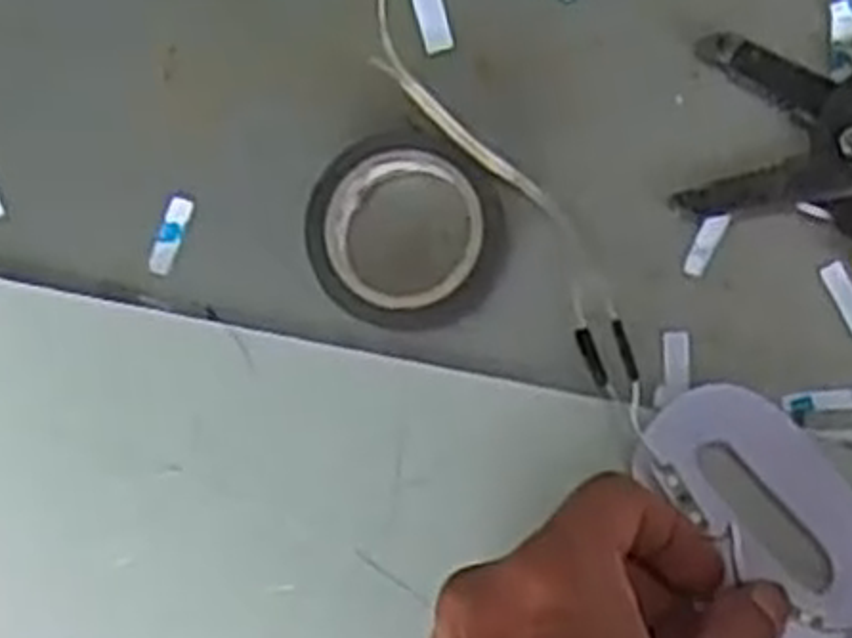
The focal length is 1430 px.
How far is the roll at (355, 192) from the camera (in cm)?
43.9
